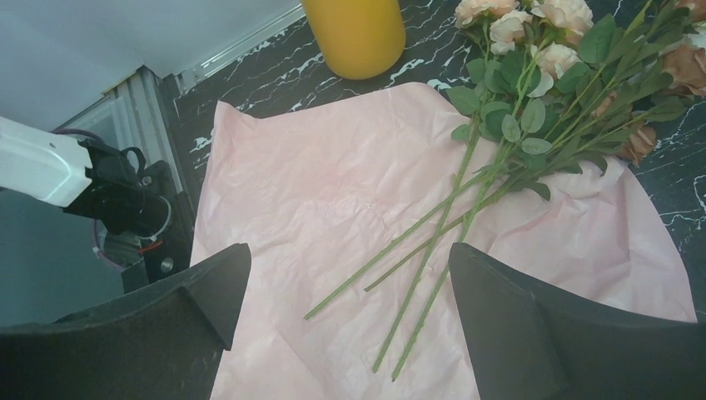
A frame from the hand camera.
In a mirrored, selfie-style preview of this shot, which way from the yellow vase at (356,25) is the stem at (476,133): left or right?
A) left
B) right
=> A
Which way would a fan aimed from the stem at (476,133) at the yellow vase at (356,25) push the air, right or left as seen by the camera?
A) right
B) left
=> B
